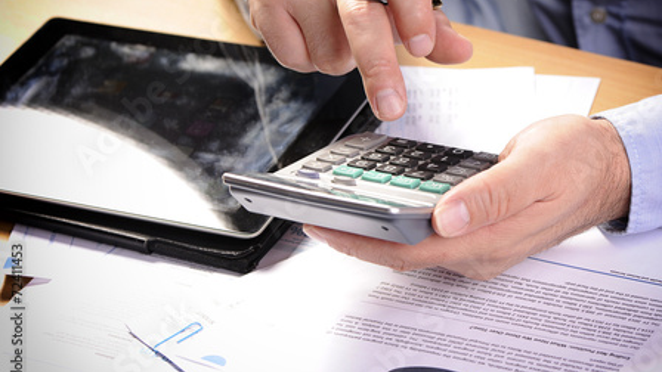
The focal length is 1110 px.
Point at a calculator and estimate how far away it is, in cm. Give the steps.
Pixel: (362, 186)
Endpoints: (232, 195), (495, 163)
Apparent size = √((495 − 232)² + (195 − 163)²) = 265 px
True size ≈ 12.6 cm
Distance = focal length × true size / apparent size = 1110 × 12.6 / 265 = 52.8 cm
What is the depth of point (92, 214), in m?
0.58
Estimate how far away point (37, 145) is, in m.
0.62
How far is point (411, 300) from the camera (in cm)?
53.6
